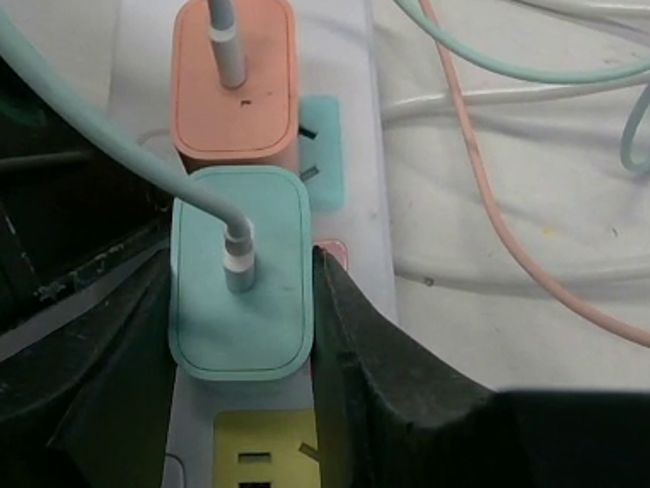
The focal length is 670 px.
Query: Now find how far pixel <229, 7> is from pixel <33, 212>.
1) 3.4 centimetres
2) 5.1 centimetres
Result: 2) 5.1 centimetres
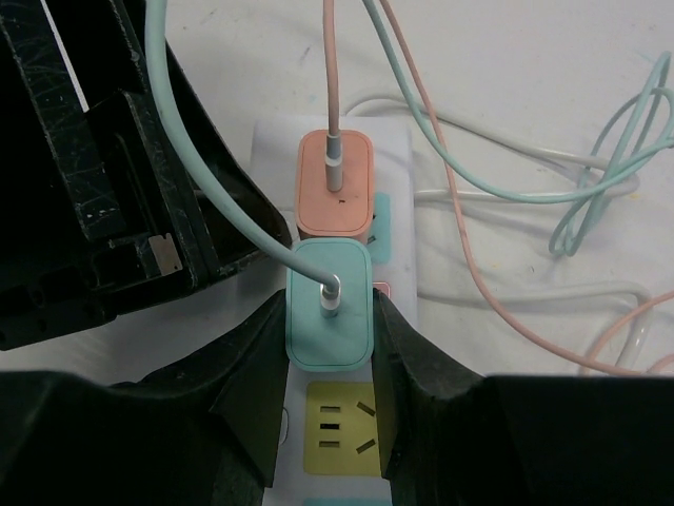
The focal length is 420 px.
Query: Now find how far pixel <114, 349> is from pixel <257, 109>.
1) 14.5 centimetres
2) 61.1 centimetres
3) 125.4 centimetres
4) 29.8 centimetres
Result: 1) 14.5 centimetres
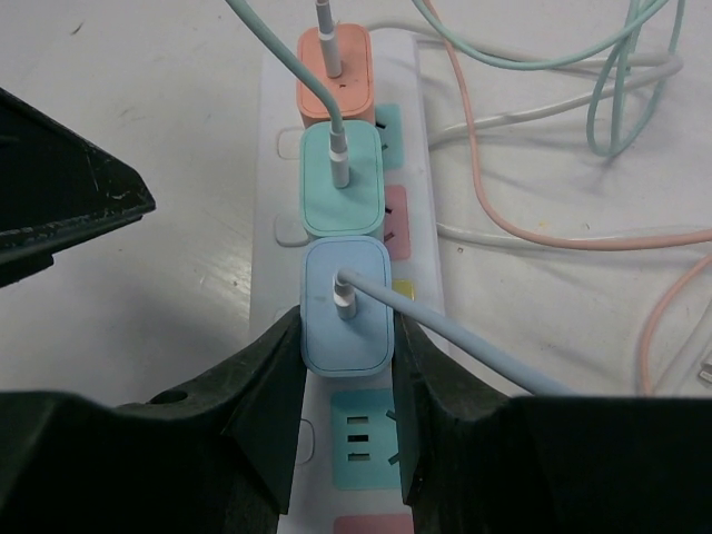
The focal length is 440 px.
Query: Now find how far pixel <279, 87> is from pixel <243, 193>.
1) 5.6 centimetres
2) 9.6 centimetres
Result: 1) 5.6 centimetres
